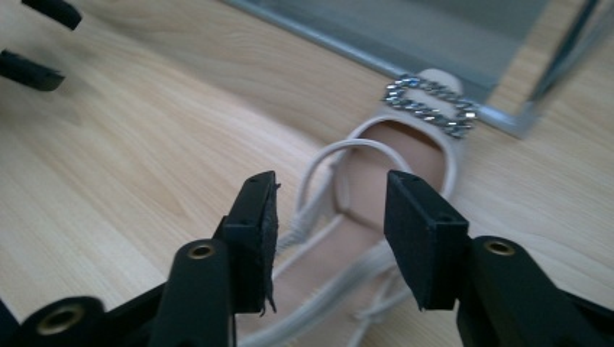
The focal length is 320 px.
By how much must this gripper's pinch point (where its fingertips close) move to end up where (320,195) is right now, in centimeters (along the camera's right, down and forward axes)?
(0.1, 1.0, 11.3)

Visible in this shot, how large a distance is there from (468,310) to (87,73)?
0.367 m

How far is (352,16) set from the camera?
0.957ft

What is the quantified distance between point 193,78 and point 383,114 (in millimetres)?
176

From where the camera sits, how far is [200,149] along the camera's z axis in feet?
0.834

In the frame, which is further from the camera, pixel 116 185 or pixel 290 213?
pixel 116 185

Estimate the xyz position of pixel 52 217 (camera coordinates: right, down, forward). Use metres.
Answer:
(-0.199, 0.035, 0.244)

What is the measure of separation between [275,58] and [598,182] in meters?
0.259

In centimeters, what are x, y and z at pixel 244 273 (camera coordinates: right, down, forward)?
(-1.5, 2.4, 7.3)

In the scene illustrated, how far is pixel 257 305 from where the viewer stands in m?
0.074

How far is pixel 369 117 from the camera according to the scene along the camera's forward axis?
248 mm

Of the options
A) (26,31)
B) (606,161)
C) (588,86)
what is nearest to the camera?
(606,161)

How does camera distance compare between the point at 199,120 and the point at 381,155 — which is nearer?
the point at 381,155

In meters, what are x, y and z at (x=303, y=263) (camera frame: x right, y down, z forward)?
(-0.002, 0.060, 0.208)

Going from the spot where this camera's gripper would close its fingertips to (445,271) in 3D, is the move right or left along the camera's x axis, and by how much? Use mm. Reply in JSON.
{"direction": "right", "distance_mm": 23}

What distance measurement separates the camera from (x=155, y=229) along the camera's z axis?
9.07 inches

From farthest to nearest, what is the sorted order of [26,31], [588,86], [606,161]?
1. [26,31]
2. [588,86]
3. [606,161]

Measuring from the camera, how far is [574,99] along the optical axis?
0.233 meters

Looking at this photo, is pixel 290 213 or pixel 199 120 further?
pixel 199 120

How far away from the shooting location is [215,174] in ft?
0.799

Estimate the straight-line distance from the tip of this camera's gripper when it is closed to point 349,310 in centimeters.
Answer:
11.5

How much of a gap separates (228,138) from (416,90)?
0.486ft

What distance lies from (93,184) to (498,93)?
328 millimetres

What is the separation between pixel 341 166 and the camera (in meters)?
0.228

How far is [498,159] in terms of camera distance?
0.727 ft

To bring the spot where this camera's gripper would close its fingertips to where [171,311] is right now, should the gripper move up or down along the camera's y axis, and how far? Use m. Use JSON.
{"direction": "down", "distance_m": 0.017}

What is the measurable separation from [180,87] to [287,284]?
19.8cm
